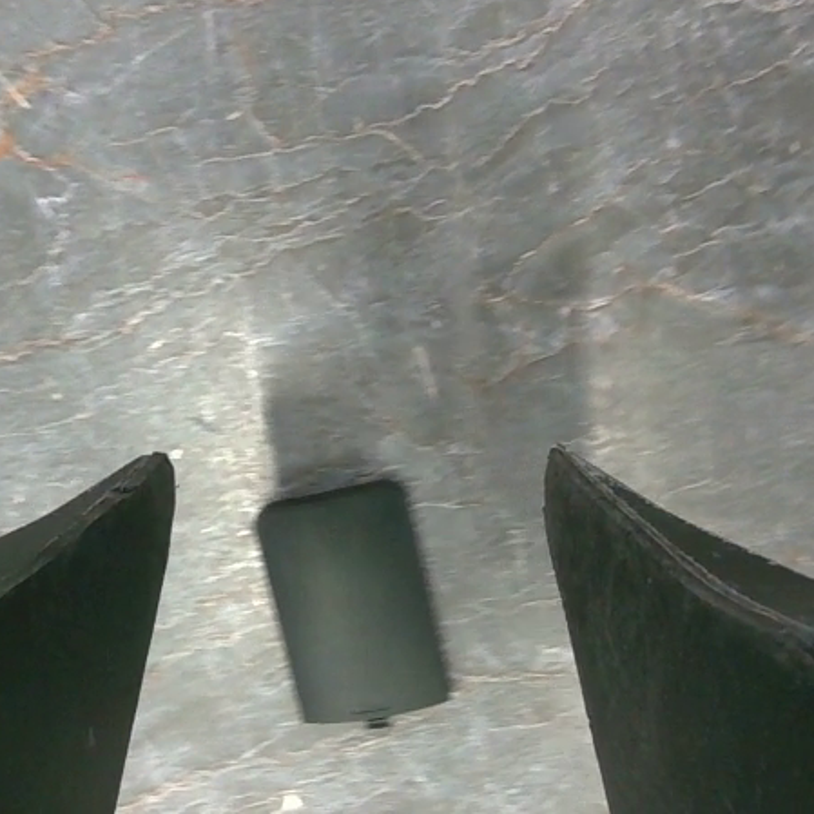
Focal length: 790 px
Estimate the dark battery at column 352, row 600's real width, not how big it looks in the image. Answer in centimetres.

3.9 cm

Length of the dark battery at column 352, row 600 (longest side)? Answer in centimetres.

6.0 cm

